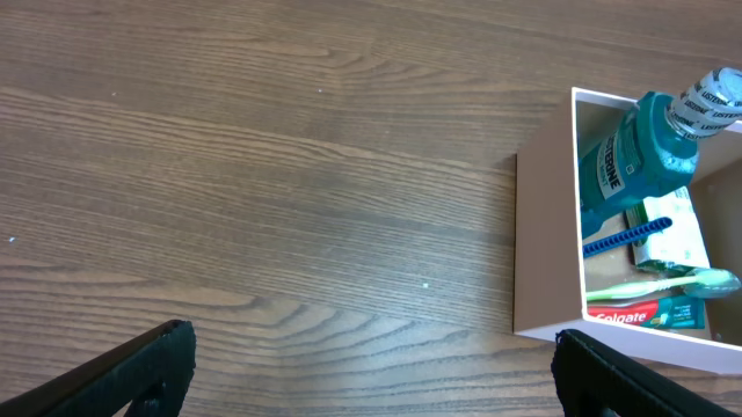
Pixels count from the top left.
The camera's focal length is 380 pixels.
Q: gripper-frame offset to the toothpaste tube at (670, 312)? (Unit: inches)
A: The hand-frame displacement from the fingertips to the toothpaste tube at (670, 312) is 10.4 in to the right, 6.0 in down and 7.3 in forward.
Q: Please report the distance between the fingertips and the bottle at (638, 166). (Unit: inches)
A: The distance from the fingertips to the bottle at (638, 166) is 10.2 in.
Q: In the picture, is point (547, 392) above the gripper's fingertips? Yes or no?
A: No.
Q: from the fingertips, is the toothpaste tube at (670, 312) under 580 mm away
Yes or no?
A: yes
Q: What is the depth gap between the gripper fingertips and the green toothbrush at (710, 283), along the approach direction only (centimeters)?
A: In the pointing direction, the distance still to close between the jaws and the green toothbrush at (710, 283) is 19.0 cm.
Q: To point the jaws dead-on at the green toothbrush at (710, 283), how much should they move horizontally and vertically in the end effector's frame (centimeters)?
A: The in-plane displacement from the gripper axis to the green toothbrush at (710, 283) amounts to 29.1 cm to the right and 12.6 cm down.
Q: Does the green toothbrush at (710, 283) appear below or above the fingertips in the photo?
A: The green toothbrush at (710, 283) appears above the fingertips in the photo.
